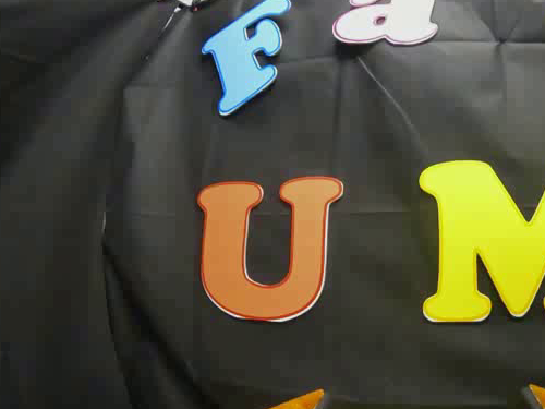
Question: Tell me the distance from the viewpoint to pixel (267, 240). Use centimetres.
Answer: approximately 56.8 cm

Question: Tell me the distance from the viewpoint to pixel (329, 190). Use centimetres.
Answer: approximately 52.8 cm

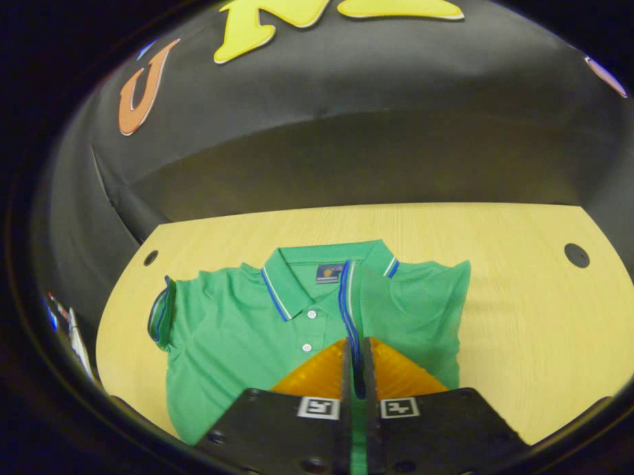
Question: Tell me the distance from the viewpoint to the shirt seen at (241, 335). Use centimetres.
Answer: approximately 21.6 cm

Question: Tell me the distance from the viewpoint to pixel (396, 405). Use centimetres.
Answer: approximately 5.0 cm

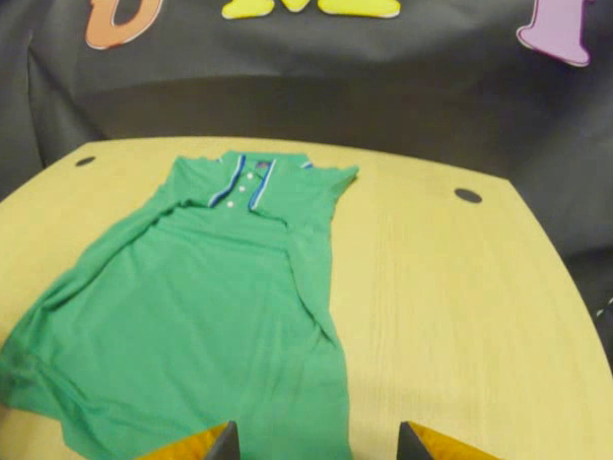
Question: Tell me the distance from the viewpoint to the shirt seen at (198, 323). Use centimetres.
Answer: approximately 27.6 cm

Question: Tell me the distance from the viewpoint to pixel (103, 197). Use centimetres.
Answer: approximately 48.1 cm

